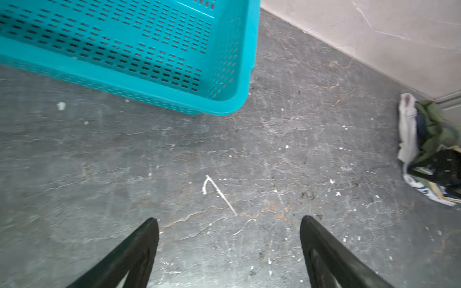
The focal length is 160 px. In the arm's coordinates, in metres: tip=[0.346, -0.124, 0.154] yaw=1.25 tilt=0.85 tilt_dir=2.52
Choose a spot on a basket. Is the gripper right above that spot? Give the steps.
Basket: pixel (224, 104)
Going straight down, the gripper lands at: (195, 213)
Gap right in the picture ≈ 0.007 m
Gap up in the picture ≈ 0.098 m
Picture right, in the arm's axes = (cos(yaw), sin(yaw)) = (cos(1.25), sin(1.25)) = (0.315, 0.949)
Picture up, in the arm's axes = (-sin(yaw), cos(yaw)) = (-0.949, 0.315)
Move = gap right × picture right + gap up × picture up = 0.007 × (0.315, 0.949) + 0.098 × (-0.949, 0.315) = (-0.091, 0.038) m
Goal = tip + move = (0.346, -0.124) + (-0.091, 0.038) = (0.255, -0.086) m
Length of the move = √((-0.091)² + 0.038²) = 0.099 m
Lined up (within 0.02 m)? 0.099 ≥ 0.02, so no
